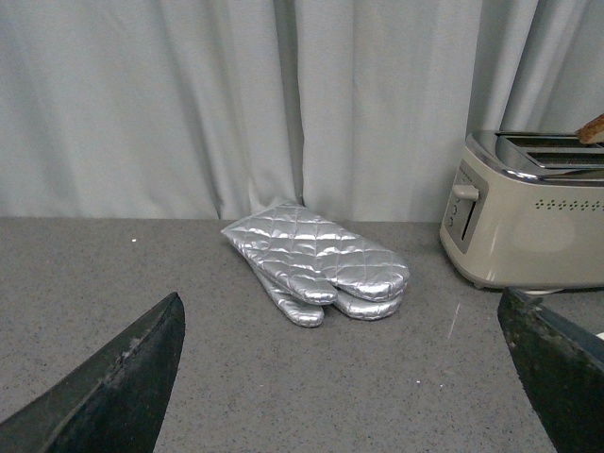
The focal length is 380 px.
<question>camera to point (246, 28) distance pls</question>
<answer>49.8 cm</answer>
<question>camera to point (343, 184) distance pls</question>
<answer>63.7 cm</answer>
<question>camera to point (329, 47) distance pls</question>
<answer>50.8 cm</answer>
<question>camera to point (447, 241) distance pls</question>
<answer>58.3 cm</answer>
